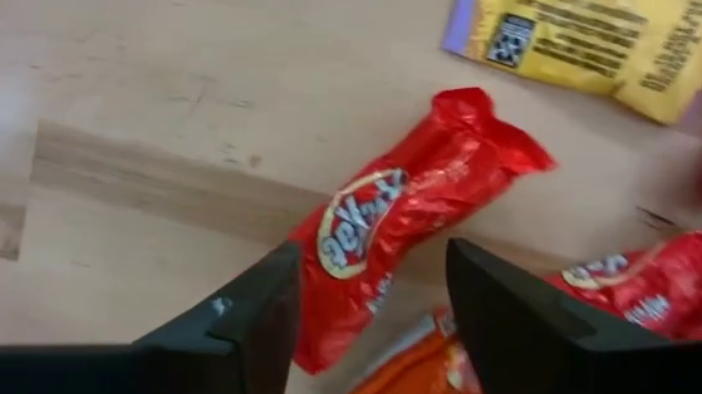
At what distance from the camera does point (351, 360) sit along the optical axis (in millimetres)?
130

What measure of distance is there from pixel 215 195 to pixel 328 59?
0.052 meters

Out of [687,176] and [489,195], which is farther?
[687,176]

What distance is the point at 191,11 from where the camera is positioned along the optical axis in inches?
4.49

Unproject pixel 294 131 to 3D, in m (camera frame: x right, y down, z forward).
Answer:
(-0.016, -0.019, 0.119)

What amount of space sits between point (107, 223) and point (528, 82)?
0.131 m

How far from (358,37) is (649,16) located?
73 mm

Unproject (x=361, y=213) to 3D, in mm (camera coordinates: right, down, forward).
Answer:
(2, 4, 101)

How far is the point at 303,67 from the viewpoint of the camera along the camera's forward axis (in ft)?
0.383

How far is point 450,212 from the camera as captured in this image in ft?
0.330

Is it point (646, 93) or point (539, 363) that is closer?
point (539, 363)

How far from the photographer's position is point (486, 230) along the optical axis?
0.124 meters

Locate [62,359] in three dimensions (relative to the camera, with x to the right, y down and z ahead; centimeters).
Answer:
(-2.4, 1.4, 3.4)

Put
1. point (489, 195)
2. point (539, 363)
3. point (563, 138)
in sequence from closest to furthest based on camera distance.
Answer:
point (539, 363) → point (489, 195) → point (563, 138)

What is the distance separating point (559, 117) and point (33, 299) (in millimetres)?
170

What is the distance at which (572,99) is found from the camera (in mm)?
118

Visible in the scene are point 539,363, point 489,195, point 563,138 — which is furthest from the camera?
point 563,138

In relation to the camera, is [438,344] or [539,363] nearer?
[539,363]

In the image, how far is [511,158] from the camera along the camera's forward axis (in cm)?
9.9

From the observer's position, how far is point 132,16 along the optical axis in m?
0.114

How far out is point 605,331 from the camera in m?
0.063

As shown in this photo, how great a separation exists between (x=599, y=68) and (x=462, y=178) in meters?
0.049

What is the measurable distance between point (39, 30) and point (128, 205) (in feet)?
0.181
